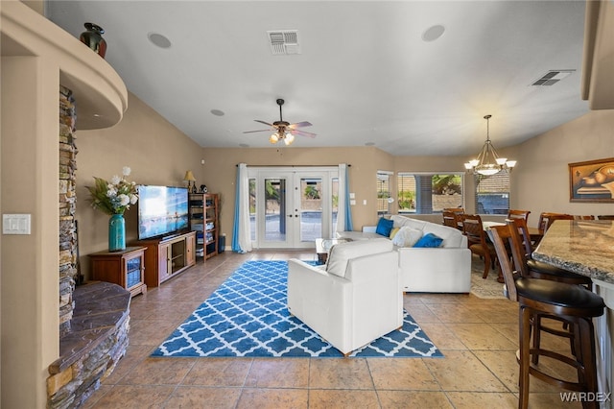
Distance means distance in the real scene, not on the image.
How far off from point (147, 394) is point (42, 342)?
29.0 inches

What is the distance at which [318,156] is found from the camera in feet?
20.6

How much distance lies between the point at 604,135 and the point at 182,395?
707cm

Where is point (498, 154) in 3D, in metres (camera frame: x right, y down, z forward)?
(5.10, -1.34, 6.52)

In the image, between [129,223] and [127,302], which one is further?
[129,223]

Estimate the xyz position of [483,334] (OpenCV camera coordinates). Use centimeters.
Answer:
(171, 127, 238)

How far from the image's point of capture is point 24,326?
1335 millimetres

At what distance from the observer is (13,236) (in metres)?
1.33

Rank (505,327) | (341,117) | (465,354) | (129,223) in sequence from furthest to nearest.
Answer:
(341,117) → (129,223) → (505,327) → (465,354)

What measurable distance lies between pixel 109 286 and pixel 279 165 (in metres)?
4.39

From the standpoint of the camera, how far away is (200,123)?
497cm

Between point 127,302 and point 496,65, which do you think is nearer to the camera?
point 127,302

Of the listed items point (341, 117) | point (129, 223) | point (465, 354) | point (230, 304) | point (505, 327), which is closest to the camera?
point (465, 354)

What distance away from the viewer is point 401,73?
11.1 ft

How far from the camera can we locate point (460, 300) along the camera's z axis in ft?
10.5

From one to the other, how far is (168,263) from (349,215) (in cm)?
402

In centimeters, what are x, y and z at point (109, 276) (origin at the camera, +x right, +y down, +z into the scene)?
(-243, 88, 303)

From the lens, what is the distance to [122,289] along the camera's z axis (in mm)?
2535

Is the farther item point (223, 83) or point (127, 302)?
point (223, 83)

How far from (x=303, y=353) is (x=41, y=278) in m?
1.83

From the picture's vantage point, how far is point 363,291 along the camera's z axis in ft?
6.91

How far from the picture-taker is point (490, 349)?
7.04ft

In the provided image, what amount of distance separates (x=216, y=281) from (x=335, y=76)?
3.61 metres
